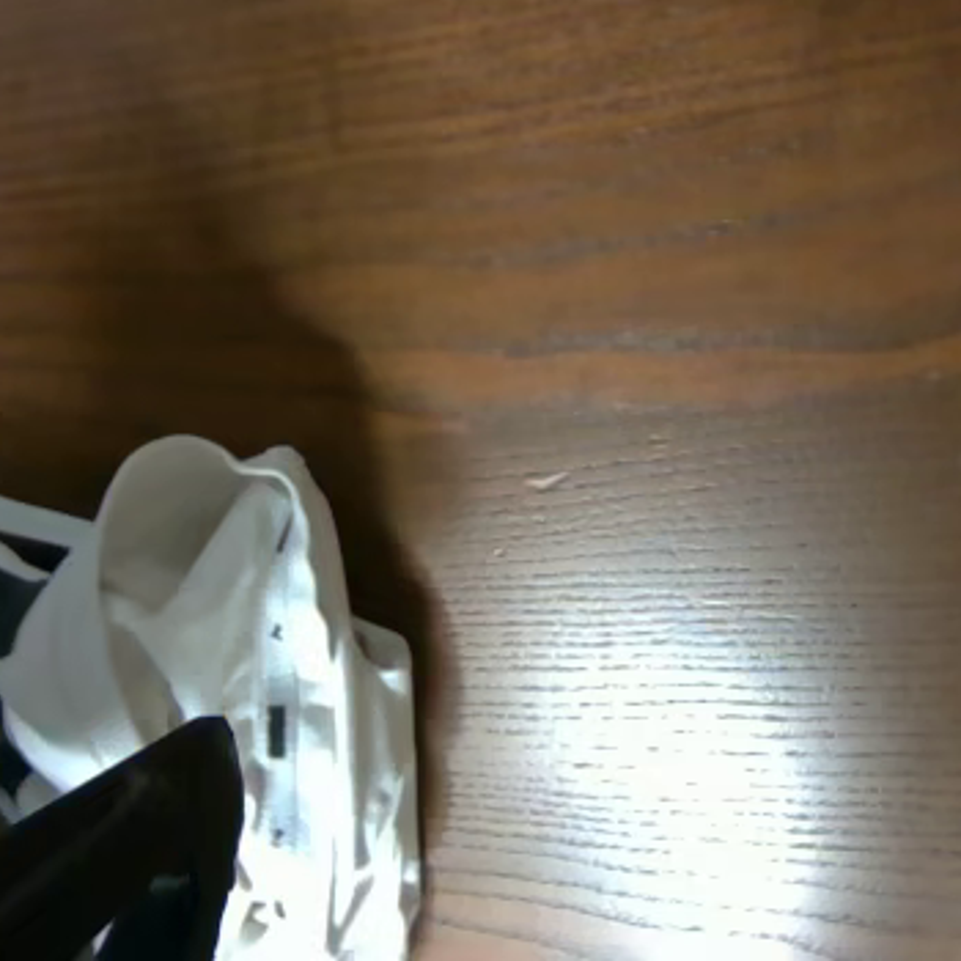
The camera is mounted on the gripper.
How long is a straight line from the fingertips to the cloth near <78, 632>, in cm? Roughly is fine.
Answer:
18cm
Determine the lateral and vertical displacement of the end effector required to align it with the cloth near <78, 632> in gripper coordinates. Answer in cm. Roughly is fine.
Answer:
left by 13cm, then down by 6cm
